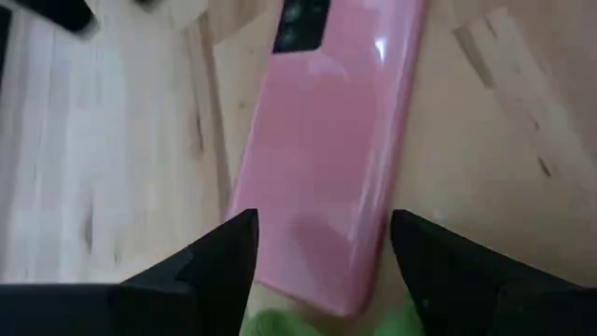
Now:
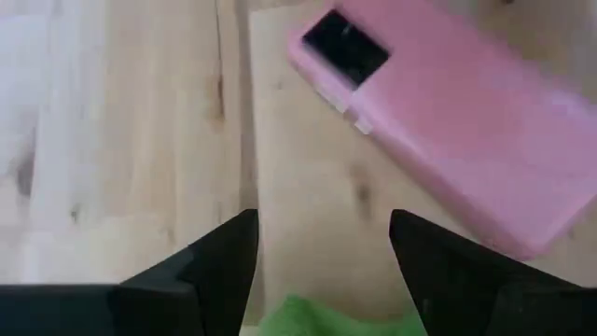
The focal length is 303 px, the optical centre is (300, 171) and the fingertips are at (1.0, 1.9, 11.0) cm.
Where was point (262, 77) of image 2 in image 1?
[228, 100]
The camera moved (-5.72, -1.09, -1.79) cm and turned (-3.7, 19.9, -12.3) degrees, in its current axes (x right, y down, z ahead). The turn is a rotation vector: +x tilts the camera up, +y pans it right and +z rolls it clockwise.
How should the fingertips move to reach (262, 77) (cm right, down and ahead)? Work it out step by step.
In image 1: (228, 100)
Lens distortion: small
Corrected for the turn = (228, 100) rotated by (3.7, -19.9, 12.3) degrees = (123, 37)
Shift in x = 123 - 262 = -139 px
Pixels from centre = 123 - 300 = -177 px
Depth = (focal length * move right - pixels from centre * move ahead) / shift = (303 * (-5.72) - (-177) * (-1.79)) / (-139) = (-1733.16 - 316.83) / (-139) = -2049.99 / (-139) = 14.7 cm
Right of the camera = (x - centre x) * depth / focal length = (262 - 300) * 14.7 / 303 = -1.8 cm
Down from the camera = (y - centre y) * depth / focal length = (77 - 171) * 14.7 / 303 = -4.6 cm
Offset = (right, down, depth) - fingertips = (-1.8, -4.6, 14.7) - (1.0, 1.9, 11.0) = (-2.8, -6.5, 3.7) cm
Is that point where the fingertips would close? no
